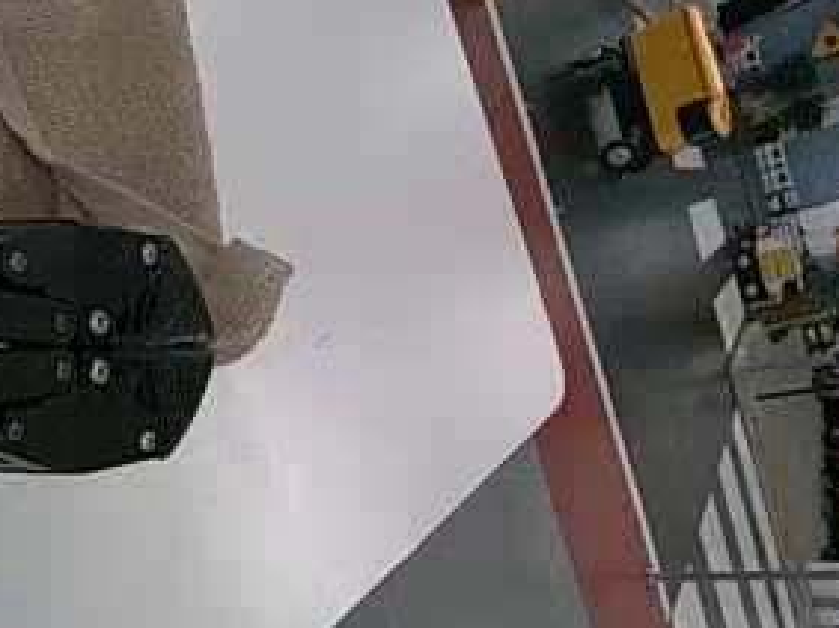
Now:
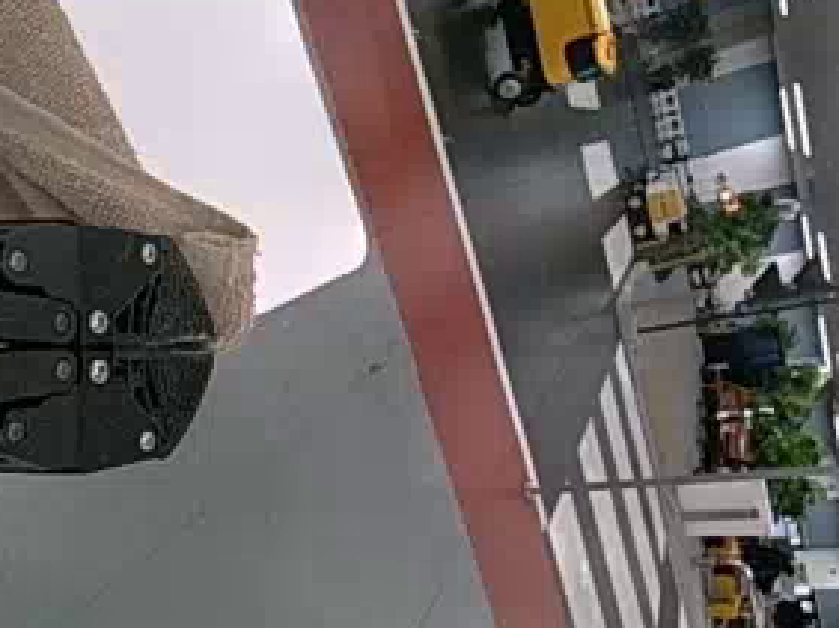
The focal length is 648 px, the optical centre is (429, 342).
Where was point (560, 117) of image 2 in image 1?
[666, 179]
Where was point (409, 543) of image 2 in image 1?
out of view
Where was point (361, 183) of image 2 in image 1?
hidden
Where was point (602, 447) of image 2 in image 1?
[725, 532]
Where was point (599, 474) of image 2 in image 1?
[723, 563]
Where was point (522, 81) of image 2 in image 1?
[632, 148]
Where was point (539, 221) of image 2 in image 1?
[650, 286]
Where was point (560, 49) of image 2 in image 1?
[672, 114]
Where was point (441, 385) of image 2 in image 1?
[560, 465]
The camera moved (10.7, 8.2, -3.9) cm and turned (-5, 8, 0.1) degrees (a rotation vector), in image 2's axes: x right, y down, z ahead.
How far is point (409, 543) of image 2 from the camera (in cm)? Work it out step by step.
Same point in image 1: out of view, so can't triangulate
Depth by eye ≈ 222.4 cm
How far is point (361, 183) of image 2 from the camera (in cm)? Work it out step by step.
Same point in image 1: hidden, so can't triangulate
Depth by eye ≈ 237.5 cm
